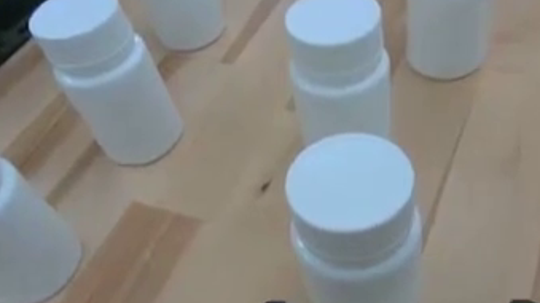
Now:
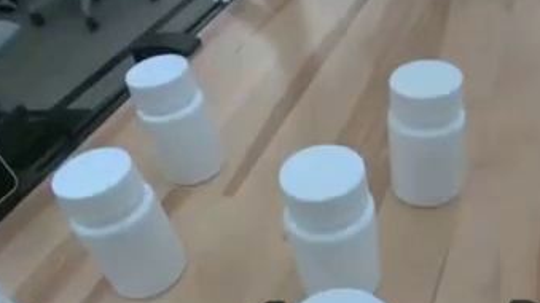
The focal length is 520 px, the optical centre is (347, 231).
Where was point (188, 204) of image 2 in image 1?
[185, 70]
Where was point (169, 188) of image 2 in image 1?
[165, 54]
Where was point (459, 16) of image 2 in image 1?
out of view
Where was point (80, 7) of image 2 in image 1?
out of view
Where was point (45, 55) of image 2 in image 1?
out of view
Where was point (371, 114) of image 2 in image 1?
out of view
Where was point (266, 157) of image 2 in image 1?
[270, 23]
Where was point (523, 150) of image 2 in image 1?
out of view
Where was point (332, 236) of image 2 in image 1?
[341, 91]
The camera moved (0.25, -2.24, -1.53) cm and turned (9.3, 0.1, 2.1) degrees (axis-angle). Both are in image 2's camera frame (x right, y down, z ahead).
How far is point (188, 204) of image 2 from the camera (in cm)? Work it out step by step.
Same point in image 1: (185, 70)
Lens distortion: small
With the camera's turn undone = (185, 70) rotated by (-9.3, -0.1, -2.1) degrees = (186, 164)
Shift in y = 164 − 204 = -40 px
Pixels from centre = 164 − 231 = -67 px
Depth = (focal length × move down − pixels from centre × move ahead) / shift = (520 × (-2.24) − (-67) × (-1.53)) / (-40) = (-1164.8 − 102.51) / (-40) = -1267.31 / (-40) = 31.7 cm
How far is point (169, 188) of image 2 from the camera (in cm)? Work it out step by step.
Same point in image 1: (165, 54)
Lens distortion: small
With the camera's turn undone = (165, 54) rotated by (-9.3, -0.1, -2.1) degrees = (167, 150)
Shift in y = 150 − 188 = -38 px
Pixels from centre = 150 − 231 = -81 px
Depth = (focal length × move down − pixels from centre × move ahead) / shift = (520 × (-2.24) − (-81) × (-1.53)) / (-38) = (-1164.8 − 123.93) / (-38) = -1288.73 / (-38) = 33.9 cm
